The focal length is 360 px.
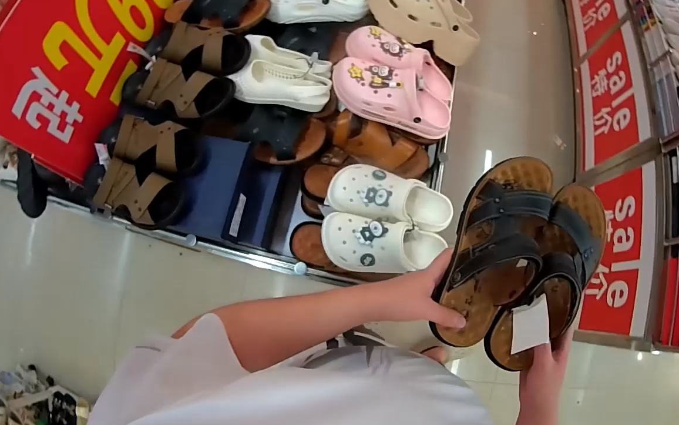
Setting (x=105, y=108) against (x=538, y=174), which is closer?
(x=538, y=174)

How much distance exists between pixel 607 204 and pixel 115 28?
1767 millimetres

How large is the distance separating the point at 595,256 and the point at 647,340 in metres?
0.866

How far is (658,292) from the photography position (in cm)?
83.7

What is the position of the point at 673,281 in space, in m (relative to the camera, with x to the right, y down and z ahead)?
(1.096, 0.219, 0.787)

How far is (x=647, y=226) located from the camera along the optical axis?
0.961 metres

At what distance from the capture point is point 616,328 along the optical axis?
0.965 meters

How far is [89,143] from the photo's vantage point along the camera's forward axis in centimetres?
59.0

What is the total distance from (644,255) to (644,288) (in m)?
0.128

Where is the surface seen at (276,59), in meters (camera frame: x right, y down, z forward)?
(-0.133, -0.313, 0.687)

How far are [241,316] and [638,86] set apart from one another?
1.705m

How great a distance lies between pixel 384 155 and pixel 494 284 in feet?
1.297

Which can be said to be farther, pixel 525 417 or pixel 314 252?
pixel 314 252

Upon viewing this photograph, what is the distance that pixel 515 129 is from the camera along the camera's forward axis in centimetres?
172.4

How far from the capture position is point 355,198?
65.5 cm

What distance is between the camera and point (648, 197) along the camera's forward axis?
97.9cm

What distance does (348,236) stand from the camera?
25.16 inches

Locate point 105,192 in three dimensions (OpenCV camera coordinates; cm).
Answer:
(-41.0, -3.9, 53.3)

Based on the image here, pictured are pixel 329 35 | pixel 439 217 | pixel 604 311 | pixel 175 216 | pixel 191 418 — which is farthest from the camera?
pixel 604 311

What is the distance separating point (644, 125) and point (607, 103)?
0.328 meters

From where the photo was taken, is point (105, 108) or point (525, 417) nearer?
point (525, 417)

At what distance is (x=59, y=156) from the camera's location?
532mm

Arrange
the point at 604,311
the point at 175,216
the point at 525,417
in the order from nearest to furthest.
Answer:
1. the point at 525,417
2. the point at 175,216
3. the point at 604,311
